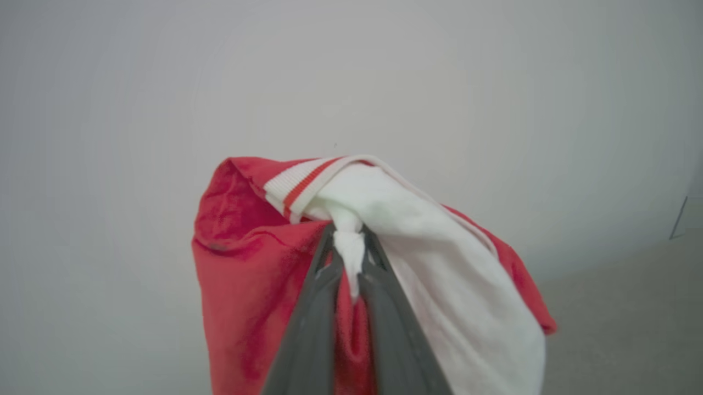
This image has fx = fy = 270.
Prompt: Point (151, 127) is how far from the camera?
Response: Roughly 0.379m

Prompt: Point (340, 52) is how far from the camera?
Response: Roughly 0.389m

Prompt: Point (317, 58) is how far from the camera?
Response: Roughly 0.388m

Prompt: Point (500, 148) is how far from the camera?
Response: Roughly 0.478m

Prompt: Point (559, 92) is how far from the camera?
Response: Roughly 0.445m

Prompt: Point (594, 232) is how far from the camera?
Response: Roughly 0.585m

